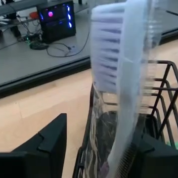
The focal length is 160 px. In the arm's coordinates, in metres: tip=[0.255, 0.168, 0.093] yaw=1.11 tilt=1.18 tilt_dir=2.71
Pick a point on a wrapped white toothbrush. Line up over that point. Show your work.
Wrapped white toothbrush: pixel (127, 89)
Spot straight below the gripper: (86, 176)
Offset right in the picture ≈ 0.015 m
Offset up in the picture ≈ -0.026 m (measured in the arm's xy plane; from this camera angle, the point appears above the landing spot)
Picture right, in the arm's axes = (cos(yaw), sin(yaw)) = (cos(1.11), sin(1.11)) = (0.445, 0.896)
Picture up, in the arm's axes = (-sin(yaw), cos(yaw)) = (-0.896, 0.445)
Move = offset right · picture right + offset up · picture up = 0.015 · (0.445, 0.896) + (-0.026) · (-0.896, 0.445) = (0.030, 0.002) m
New position = tip + move = (0.255, 0.168) + (0.030, 0.002) = (0.285, 0.170) m
Distance to move = √(0.030² + 0.002²) = 0.030 m
Lined up already (within 0.02 m)? 0.030 ≥ 0.02, so no
